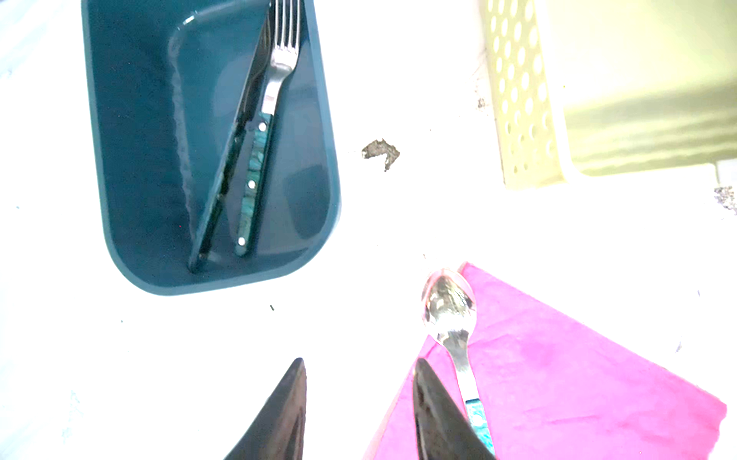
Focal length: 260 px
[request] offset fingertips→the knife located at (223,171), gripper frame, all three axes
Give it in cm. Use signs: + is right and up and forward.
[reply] (-10.8, +3.2, +14.4)
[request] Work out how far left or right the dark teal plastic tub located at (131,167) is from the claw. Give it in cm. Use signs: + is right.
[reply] -17.5
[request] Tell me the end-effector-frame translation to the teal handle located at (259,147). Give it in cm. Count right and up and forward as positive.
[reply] (-8.4, +4.5, +16.5)
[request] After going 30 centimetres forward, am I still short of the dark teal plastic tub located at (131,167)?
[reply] no
